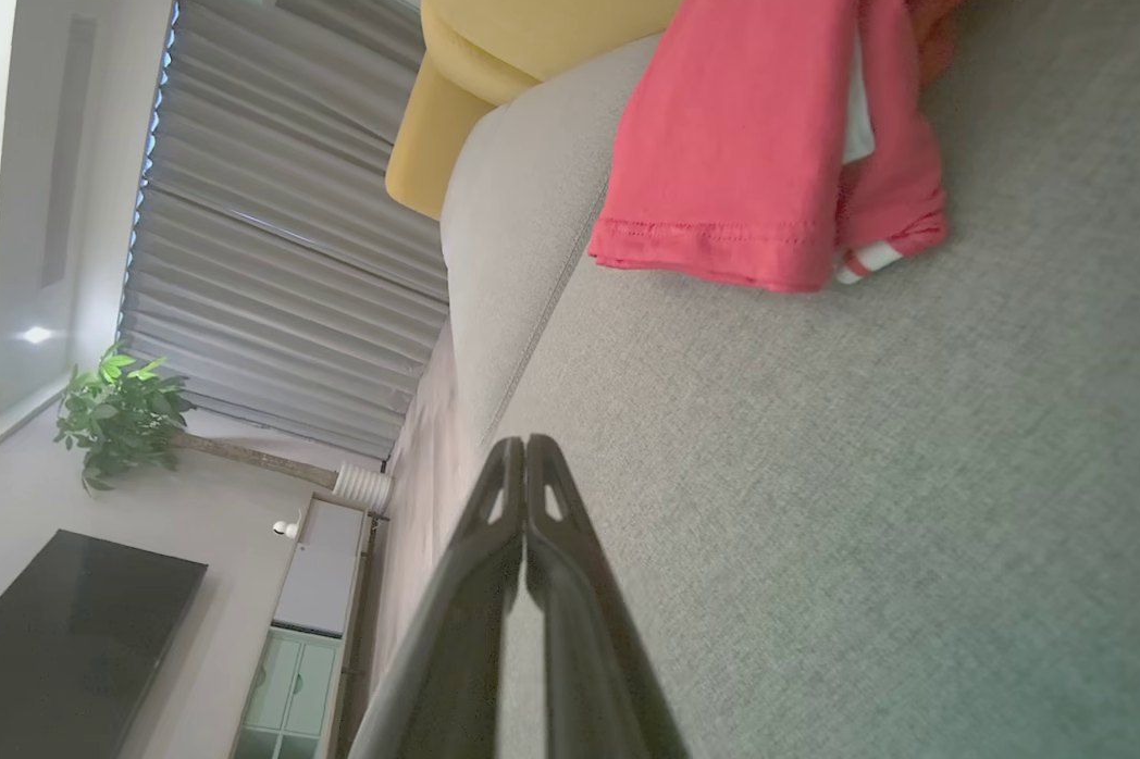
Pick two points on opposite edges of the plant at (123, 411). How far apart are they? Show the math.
Physical size ≈ 71.9 cm
Edges: (103, 489), (135, 369)
Size in the image = √((135 - 103)² + (489 - 369)²) = 124 px
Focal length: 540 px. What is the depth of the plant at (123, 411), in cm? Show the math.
Distance from the camera = focal length · physical size / size in the image = 540 · 71.9 / 124 = 313.1 cm
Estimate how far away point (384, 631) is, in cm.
241.5
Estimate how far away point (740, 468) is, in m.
0.180
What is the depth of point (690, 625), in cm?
17.9
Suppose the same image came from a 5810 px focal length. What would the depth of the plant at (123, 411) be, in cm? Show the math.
Distance from the camera = focal length · physical size / size in the image = 5810 · 71.9 / 124 = 3368.9 cm
